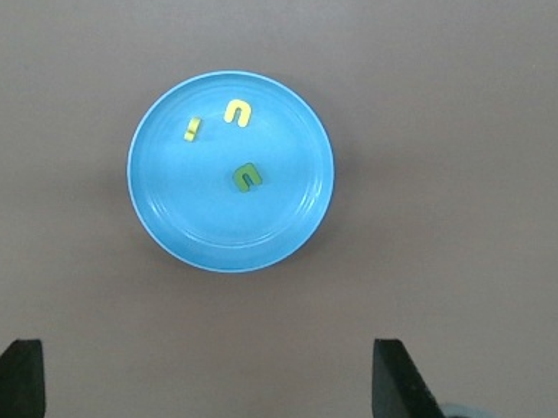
how far do I still have to push forward to be even with the blue plate at [222, 214]
39.3 cm

